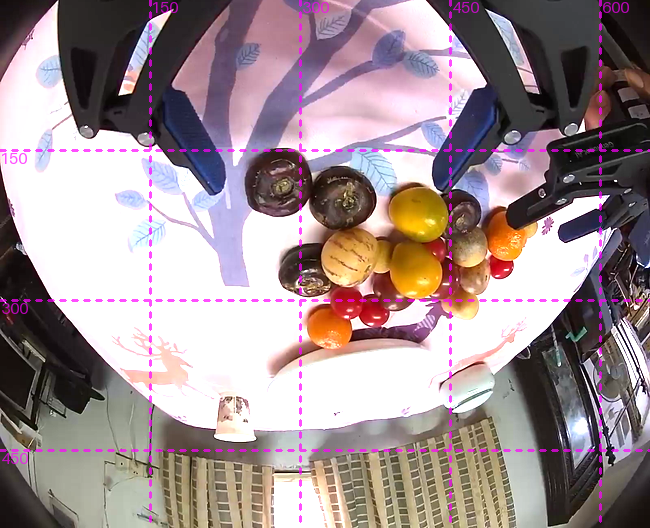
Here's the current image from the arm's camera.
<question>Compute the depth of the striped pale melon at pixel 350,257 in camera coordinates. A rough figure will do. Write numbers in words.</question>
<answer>one hundred fifty-five millimetres</answer>
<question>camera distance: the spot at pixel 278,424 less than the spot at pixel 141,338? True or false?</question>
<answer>false</answer>
